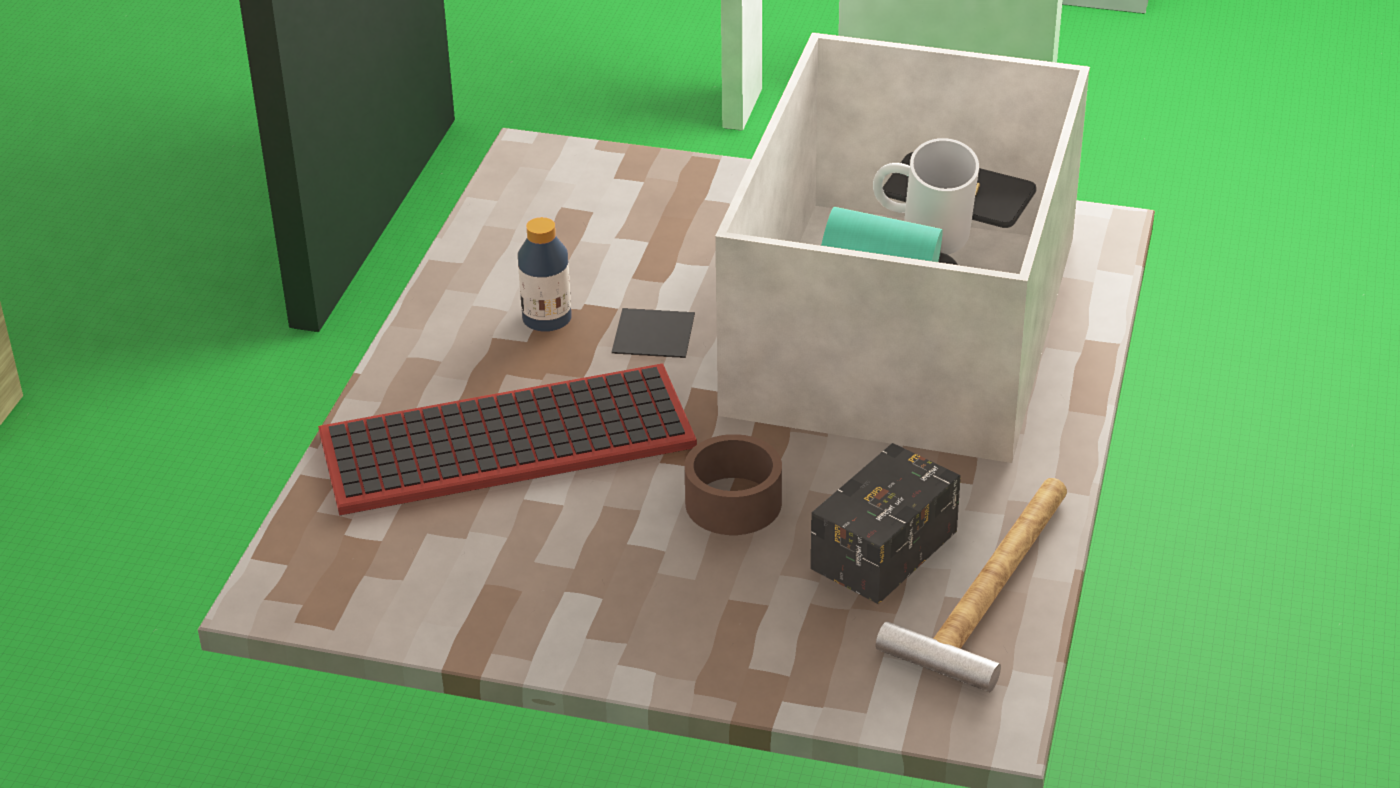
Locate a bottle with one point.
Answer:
(544,277)

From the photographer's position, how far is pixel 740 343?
2.35 m

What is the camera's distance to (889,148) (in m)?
2.64

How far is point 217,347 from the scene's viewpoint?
360.2cm

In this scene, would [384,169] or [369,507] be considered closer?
[369,507]

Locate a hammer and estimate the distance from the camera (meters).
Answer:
(975, 602), 2.160 meters

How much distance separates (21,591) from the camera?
10.442ft

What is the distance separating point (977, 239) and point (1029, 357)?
0.32m

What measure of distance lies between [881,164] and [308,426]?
45.14 inches

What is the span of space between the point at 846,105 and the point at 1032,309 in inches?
16.48

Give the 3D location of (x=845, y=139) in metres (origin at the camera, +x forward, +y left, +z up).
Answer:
(2.644, -0.161, 0.282)

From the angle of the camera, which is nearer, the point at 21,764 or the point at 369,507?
the point at 369,507

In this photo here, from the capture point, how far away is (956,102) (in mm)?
2577

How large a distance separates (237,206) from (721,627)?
6.441 ft

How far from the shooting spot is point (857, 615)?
2185mm

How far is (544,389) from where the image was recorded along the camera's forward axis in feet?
7.97

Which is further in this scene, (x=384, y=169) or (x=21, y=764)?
(x=384, y=169)

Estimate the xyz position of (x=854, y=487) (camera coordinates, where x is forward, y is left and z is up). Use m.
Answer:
(2.216, -0.143, -0.087)

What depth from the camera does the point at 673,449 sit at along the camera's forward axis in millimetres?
2368
